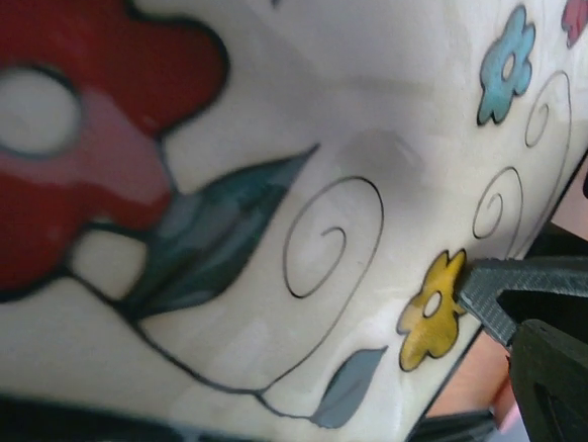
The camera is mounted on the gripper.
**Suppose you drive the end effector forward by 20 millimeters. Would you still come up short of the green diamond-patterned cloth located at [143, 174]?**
not found

